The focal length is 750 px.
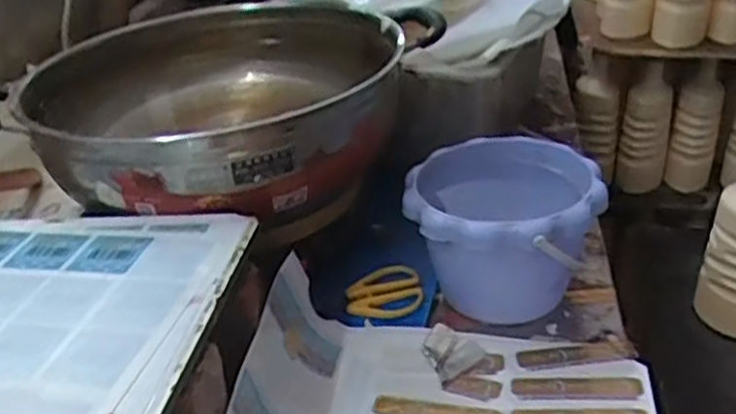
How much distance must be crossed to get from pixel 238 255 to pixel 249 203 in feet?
0.205

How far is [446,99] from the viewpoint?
2.504 ft

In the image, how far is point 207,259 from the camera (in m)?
0.492

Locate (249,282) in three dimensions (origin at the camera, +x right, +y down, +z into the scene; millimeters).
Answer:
(-81, 52, 513)

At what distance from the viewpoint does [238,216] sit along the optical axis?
0.527m

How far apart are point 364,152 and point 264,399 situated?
0.220 metres

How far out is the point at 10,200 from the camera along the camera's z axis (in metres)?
0.835

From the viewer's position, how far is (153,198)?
541mm

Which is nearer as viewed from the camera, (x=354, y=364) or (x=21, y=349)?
(x=21, y=349)

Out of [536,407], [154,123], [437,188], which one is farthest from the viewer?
[154,123]

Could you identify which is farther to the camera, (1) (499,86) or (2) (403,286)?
(1) (499,86)

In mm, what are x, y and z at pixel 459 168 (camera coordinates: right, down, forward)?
(82, -34, 674)

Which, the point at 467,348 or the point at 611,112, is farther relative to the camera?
the point at 611,112

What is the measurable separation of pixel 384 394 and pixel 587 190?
0.215 meters

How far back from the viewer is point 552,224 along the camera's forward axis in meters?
0.525

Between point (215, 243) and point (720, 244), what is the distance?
685 mm

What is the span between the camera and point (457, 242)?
550mm

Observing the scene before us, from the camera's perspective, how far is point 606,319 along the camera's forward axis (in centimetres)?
61.2

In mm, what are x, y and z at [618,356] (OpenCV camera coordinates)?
(192, 115, 570)

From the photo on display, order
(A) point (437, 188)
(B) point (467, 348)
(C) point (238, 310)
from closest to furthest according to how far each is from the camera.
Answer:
(C) point (238, 310), (B) point (467, 348), (A) point (437, 188)

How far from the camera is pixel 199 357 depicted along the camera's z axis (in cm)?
43.6

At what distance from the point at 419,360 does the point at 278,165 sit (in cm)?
18.8

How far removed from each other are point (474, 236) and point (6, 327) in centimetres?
31.1
